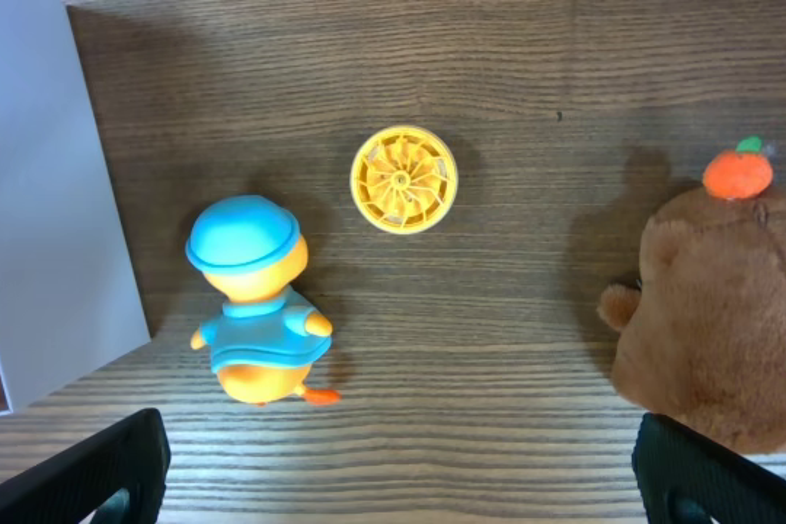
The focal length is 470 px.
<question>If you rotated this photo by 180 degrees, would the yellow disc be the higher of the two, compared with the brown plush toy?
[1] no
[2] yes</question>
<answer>1</answer>
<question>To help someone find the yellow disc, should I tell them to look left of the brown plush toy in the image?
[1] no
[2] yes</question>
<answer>2</answer>
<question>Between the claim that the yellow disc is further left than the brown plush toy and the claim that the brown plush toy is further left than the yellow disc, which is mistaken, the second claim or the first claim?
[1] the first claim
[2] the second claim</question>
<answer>2</answer>
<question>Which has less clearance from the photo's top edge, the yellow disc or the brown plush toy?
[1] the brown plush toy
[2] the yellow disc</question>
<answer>2</answer>
